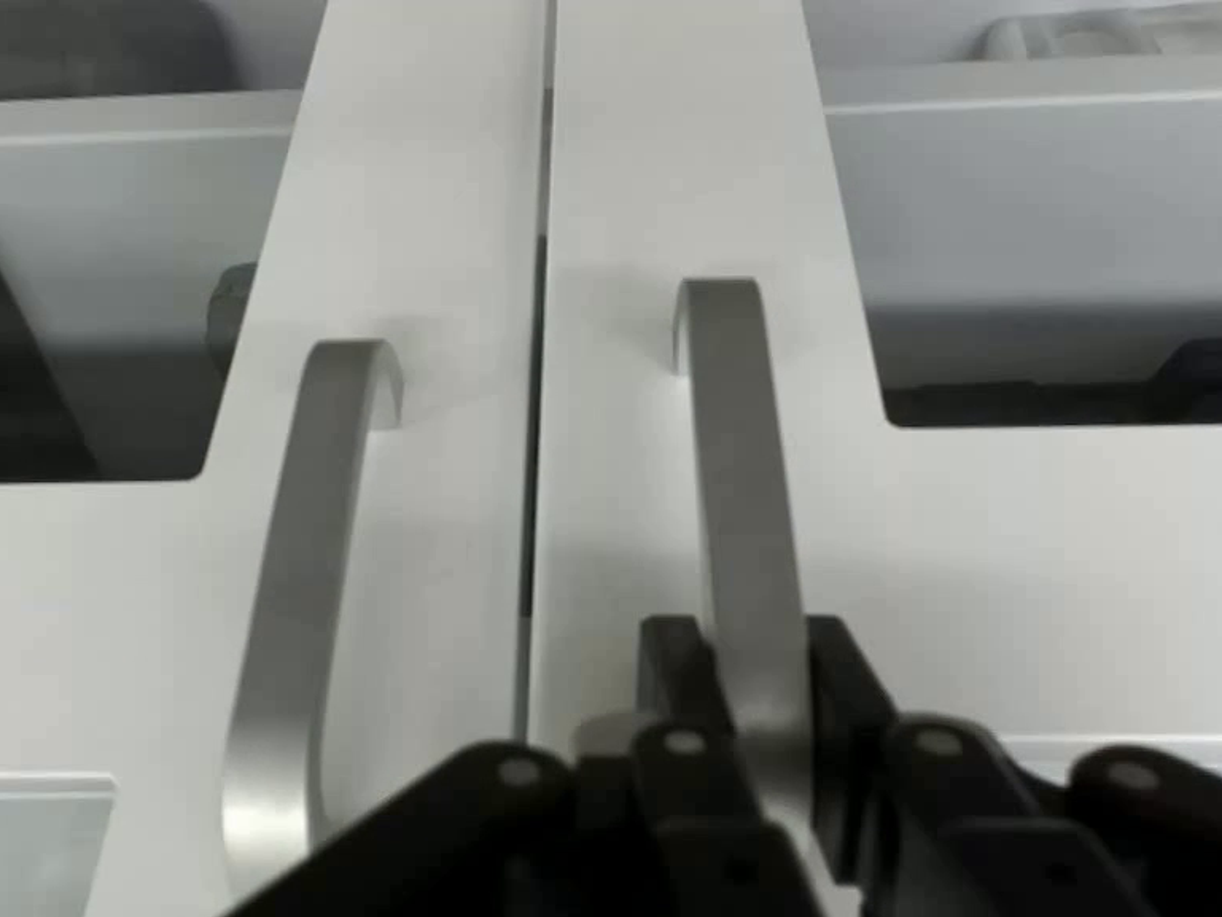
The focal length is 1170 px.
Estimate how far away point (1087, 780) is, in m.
0.121
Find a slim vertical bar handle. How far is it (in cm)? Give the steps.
Position in the image: (753, 618)
Opposite edges: (703, 557), (794, 545)
Size in pixels = sqrt((794 - 703)**2 + (557 - 545)**2) = 92 px
Actual size ~ 1.3 cm
Distance = focal length * actual size / size in pixels = 1170 * 1.3 / 92 = 16.5 cm
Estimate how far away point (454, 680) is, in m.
0.198
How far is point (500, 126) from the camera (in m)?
0.288
